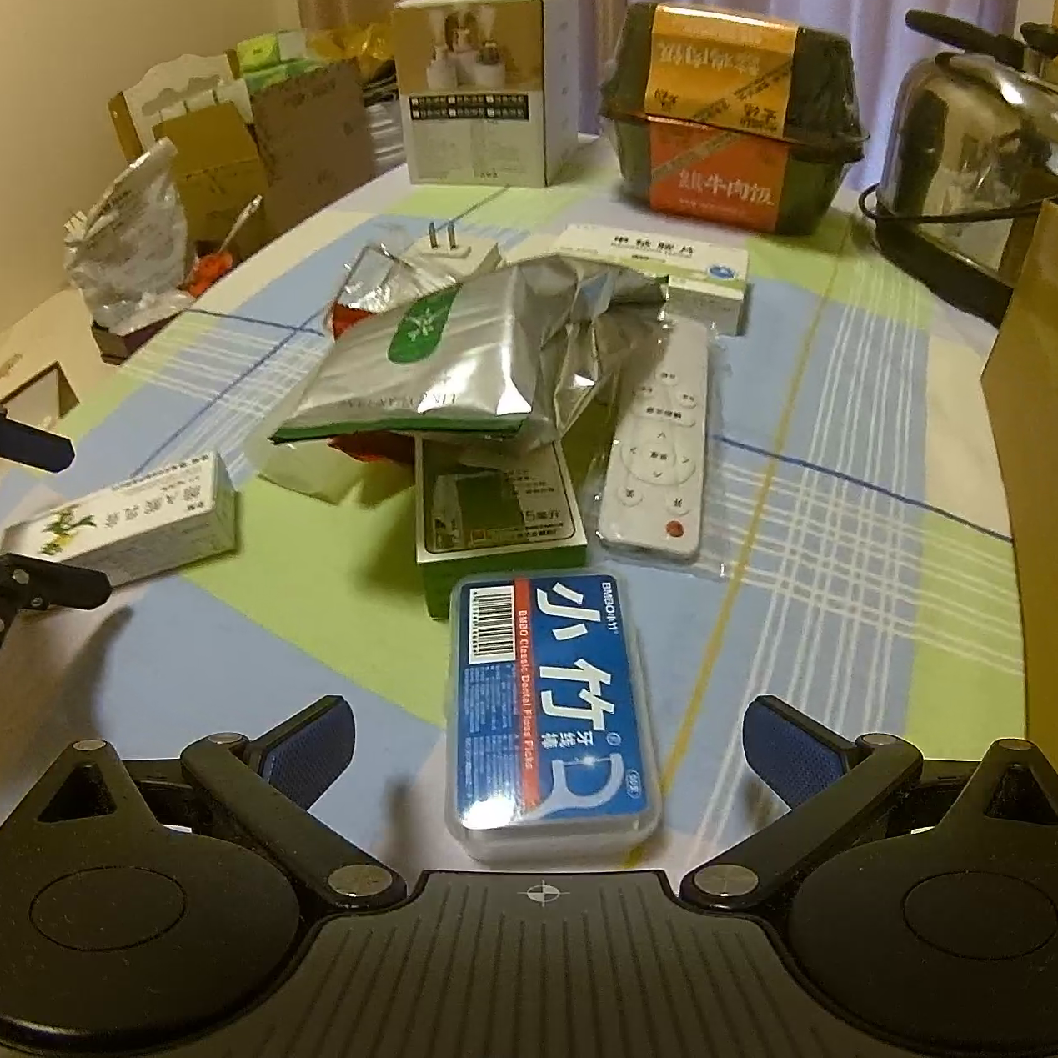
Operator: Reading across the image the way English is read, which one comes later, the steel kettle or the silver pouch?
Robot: the steel kettle
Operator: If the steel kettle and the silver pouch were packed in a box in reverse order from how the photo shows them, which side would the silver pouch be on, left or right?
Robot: right
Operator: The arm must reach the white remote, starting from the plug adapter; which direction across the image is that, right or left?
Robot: right
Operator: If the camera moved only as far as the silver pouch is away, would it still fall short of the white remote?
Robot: yes
